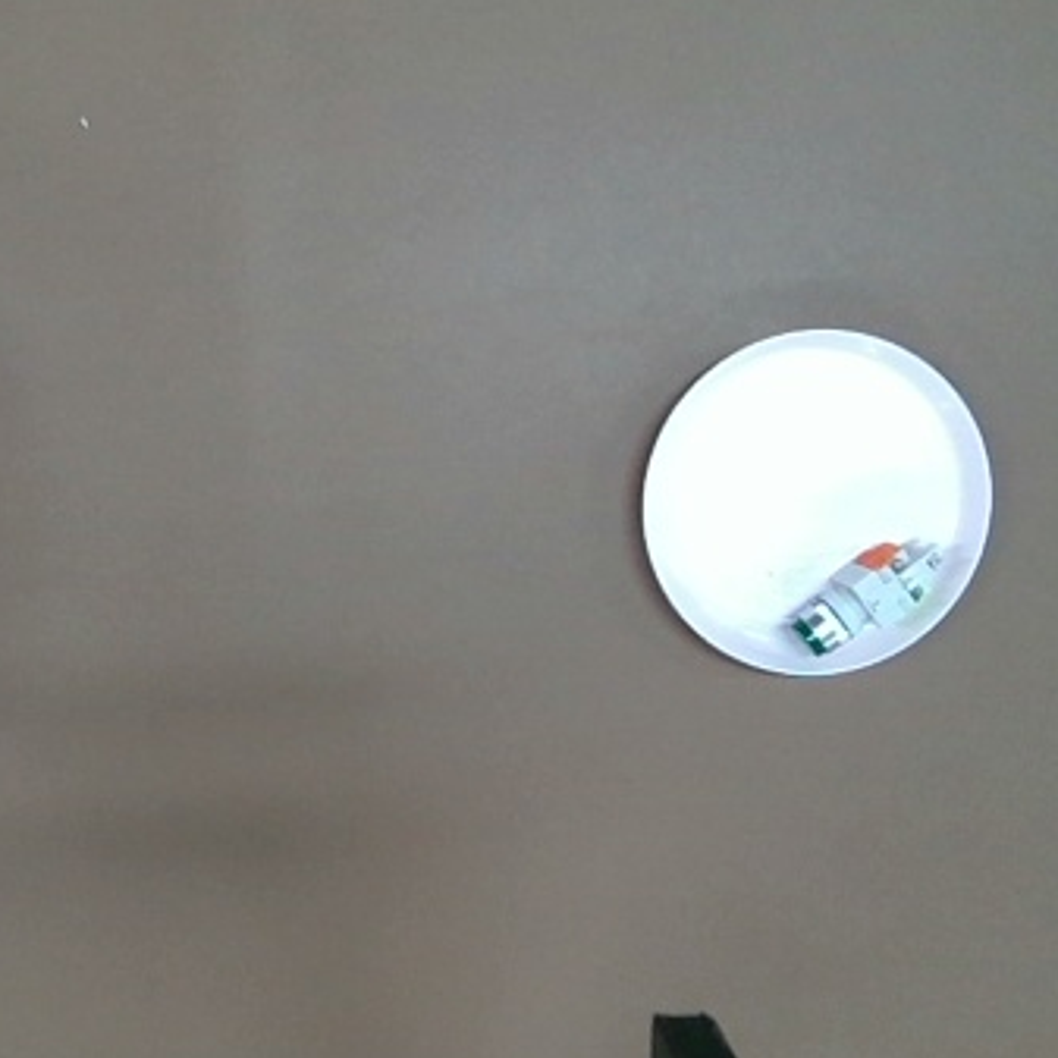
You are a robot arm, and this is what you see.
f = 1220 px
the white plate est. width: 18.5 centimeters
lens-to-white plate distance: 65.4 centimeters
